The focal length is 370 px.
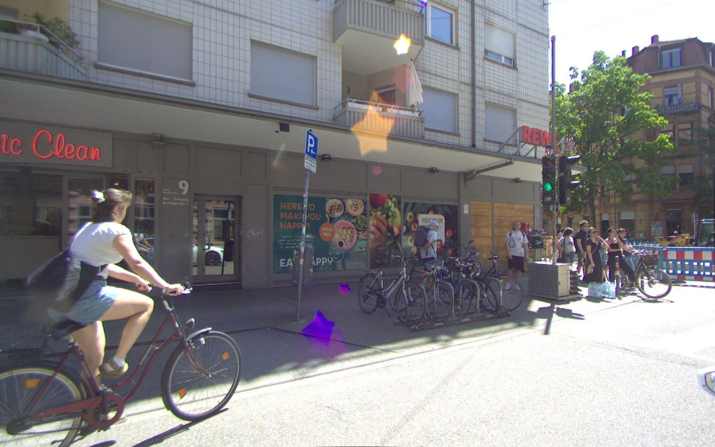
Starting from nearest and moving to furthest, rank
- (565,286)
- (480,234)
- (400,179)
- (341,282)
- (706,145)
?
1. (565,286)
2. (341,282)
3. (400,179)
4. (480,234)
5. (706,145)

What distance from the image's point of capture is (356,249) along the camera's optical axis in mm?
10536

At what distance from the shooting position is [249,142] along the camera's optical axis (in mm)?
8803

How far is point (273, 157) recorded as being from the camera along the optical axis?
30.5 feet

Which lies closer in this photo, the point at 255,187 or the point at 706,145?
the point at 255,187

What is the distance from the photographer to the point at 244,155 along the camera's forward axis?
898 centimetres

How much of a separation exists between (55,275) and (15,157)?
643 cm

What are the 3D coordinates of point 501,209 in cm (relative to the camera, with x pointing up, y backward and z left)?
(58, -1376, -529)

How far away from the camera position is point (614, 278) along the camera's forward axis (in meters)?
9.80

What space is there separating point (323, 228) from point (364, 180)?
6.20ft

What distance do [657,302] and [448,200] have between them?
6110 millimetres

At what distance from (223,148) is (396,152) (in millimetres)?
4475

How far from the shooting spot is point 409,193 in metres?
11.5

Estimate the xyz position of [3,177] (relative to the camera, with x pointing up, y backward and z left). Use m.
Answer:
(1.32, -10.42, 10.14)

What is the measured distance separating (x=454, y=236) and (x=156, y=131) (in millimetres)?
9144

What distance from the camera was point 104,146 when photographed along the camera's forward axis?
7.46 meters

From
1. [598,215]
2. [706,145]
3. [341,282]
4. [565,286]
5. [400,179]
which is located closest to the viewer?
[565,286]

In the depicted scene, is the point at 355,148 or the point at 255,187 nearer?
the point at 255,187

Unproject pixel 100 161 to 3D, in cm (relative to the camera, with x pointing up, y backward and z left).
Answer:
(126, -744, 526)

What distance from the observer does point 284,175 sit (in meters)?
9.51

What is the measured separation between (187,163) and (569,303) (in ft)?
29.3

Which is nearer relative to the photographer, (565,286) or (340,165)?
(565,286)

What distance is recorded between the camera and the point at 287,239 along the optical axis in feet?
31.2
